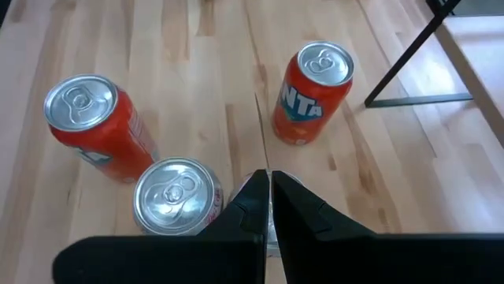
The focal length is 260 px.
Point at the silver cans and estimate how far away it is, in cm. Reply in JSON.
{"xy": [175, 196], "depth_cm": 17.4}
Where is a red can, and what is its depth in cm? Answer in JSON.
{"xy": [313, 90], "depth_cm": 23.1}
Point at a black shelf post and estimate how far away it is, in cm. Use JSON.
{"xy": [409, 54], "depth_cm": 27.8}
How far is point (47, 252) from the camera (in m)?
0.258
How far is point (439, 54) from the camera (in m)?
0.429
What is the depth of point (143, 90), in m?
0.351
